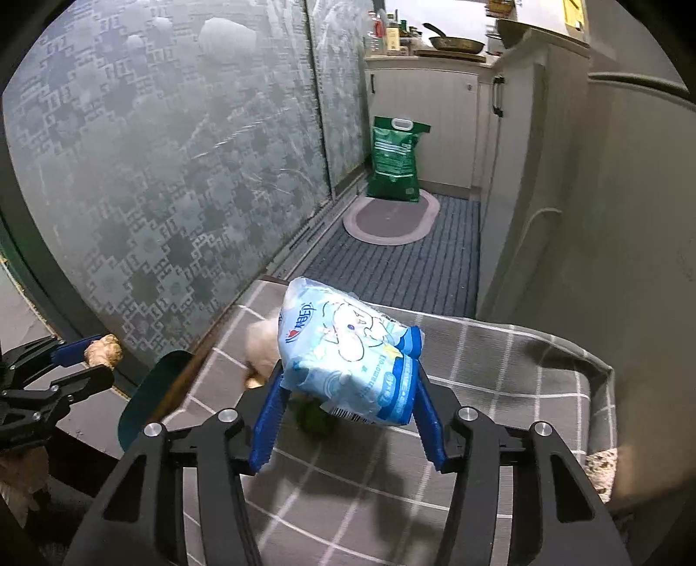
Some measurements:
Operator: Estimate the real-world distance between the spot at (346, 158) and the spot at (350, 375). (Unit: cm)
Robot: approx. 126.1 cm
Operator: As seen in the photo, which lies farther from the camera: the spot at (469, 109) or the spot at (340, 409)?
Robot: the spot at (469, 109)
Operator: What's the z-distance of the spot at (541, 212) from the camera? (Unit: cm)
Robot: approx. 34.6 cm
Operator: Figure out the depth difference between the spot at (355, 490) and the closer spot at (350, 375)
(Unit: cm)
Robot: approx. 3.2 cm
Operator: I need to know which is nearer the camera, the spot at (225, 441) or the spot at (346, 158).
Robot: the spot at (225, 441)
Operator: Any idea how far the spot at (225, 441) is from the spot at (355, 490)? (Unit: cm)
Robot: approx. 9.5 cm
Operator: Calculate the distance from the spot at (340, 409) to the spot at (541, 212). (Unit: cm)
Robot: approx. 45.2 cm
